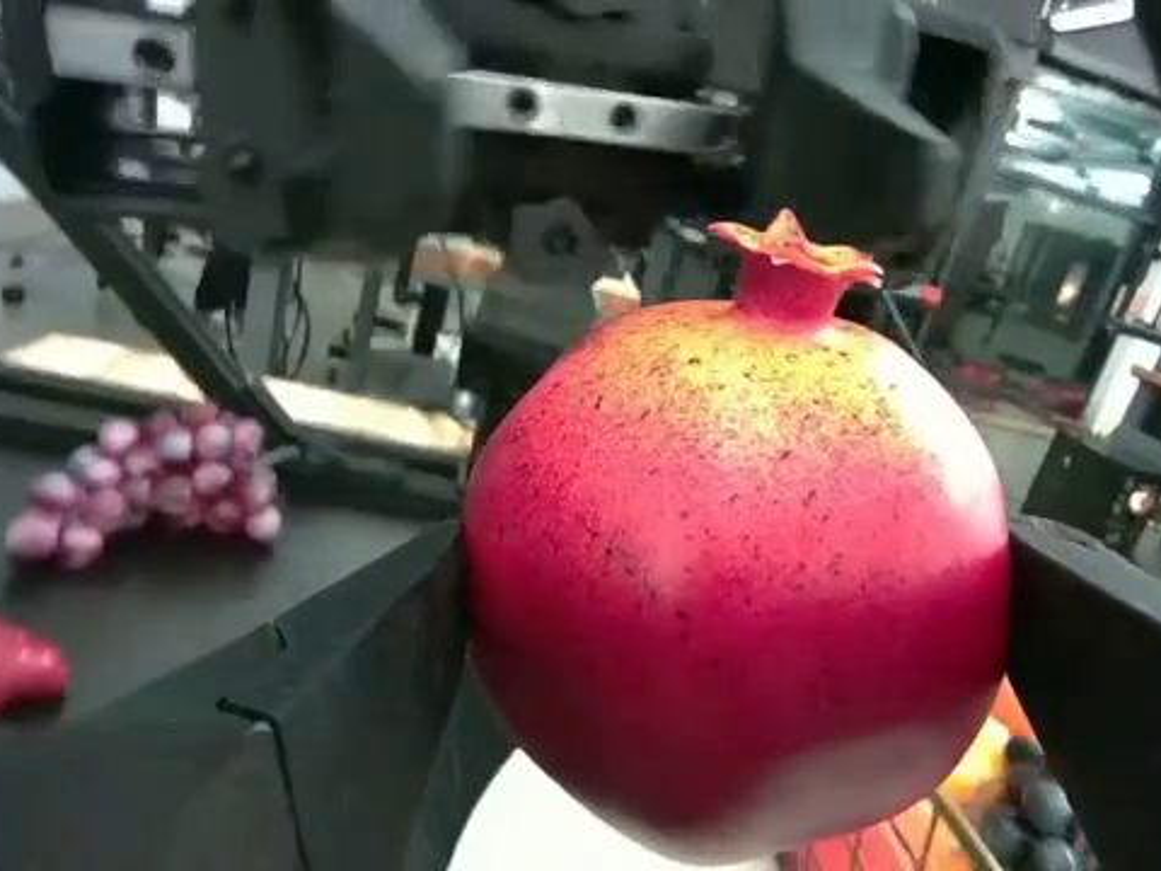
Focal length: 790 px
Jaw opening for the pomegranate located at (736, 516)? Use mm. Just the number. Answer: 67
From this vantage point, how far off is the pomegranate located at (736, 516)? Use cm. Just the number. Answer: 8.5
